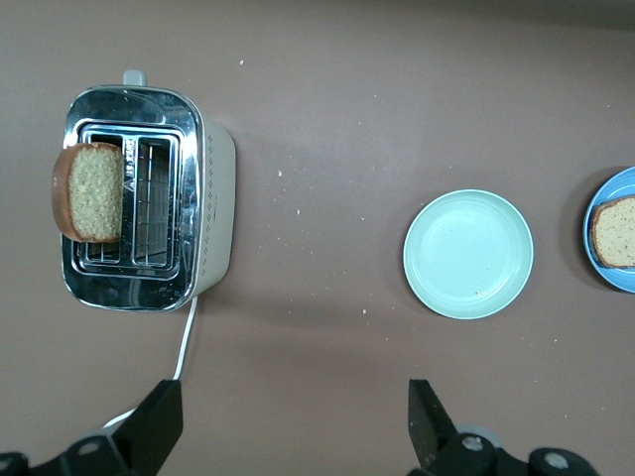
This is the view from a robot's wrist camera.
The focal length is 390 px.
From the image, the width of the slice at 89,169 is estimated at 2.9 inches.
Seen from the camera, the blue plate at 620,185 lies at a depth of 23.0 inches.
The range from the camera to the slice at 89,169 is 15.4 inches.
